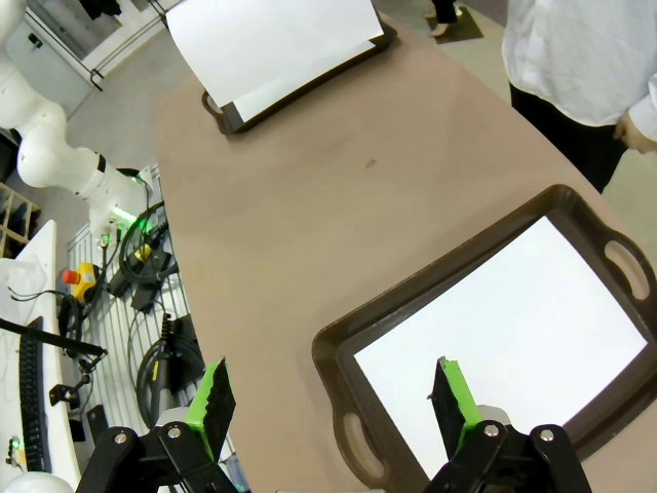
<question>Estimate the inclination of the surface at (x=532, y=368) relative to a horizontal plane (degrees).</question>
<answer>1°</answer>
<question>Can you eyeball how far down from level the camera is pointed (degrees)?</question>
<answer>59°</answer>
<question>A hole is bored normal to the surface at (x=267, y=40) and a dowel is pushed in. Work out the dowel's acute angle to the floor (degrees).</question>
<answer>16°</answer>
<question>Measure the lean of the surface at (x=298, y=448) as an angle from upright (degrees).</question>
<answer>90°</answer>
